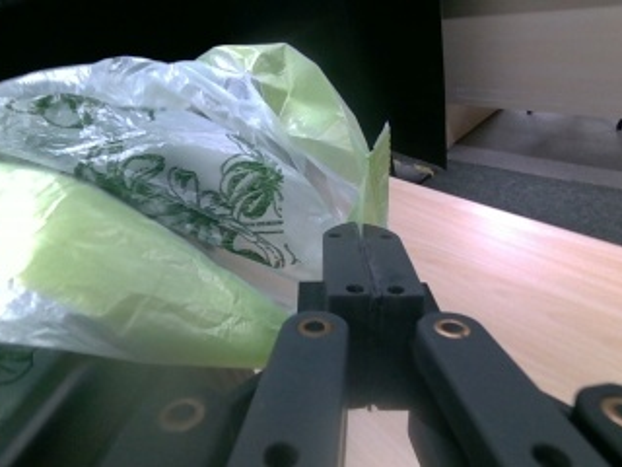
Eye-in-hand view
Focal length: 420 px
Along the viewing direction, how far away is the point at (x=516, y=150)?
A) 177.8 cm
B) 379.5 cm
A
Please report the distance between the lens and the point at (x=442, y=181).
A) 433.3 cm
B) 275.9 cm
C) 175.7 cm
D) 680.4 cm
C
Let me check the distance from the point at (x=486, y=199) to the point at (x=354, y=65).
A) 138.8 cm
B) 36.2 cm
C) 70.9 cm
C
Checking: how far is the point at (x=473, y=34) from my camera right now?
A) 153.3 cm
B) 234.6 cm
A
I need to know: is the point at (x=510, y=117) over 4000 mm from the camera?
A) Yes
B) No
B
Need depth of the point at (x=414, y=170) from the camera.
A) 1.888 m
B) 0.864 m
A
